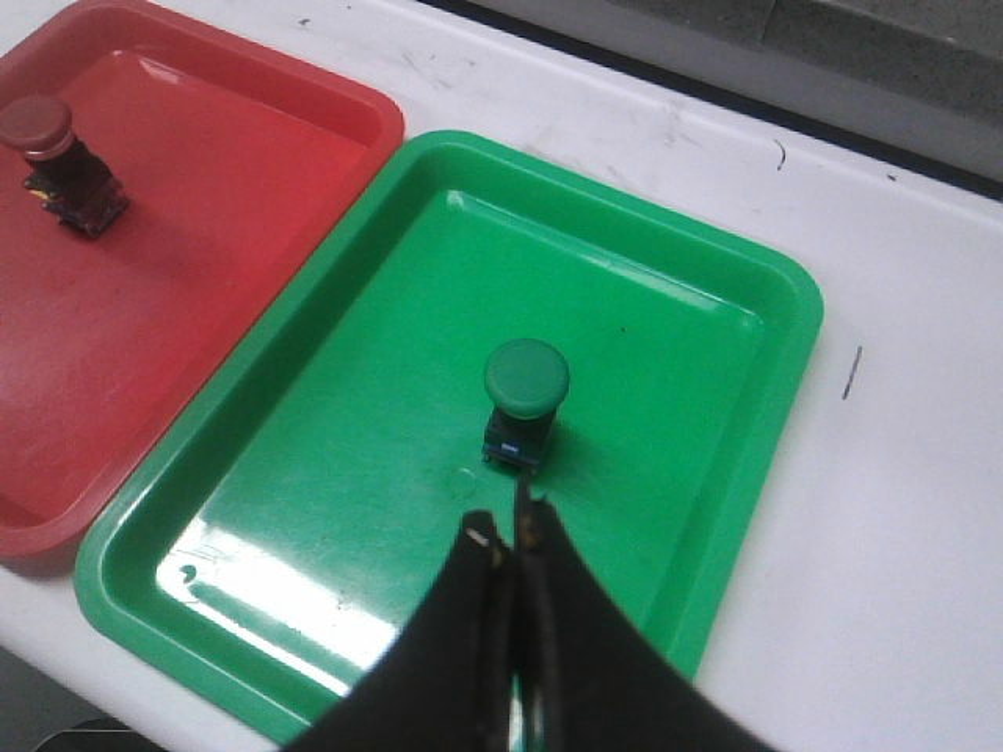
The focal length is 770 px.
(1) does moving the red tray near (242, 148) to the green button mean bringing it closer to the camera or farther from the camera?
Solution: closer
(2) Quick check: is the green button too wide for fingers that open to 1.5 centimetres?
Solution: yes
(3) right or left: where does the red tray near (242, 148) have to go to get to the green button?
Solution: right
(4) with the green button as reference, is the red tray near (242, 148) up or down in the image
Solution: up
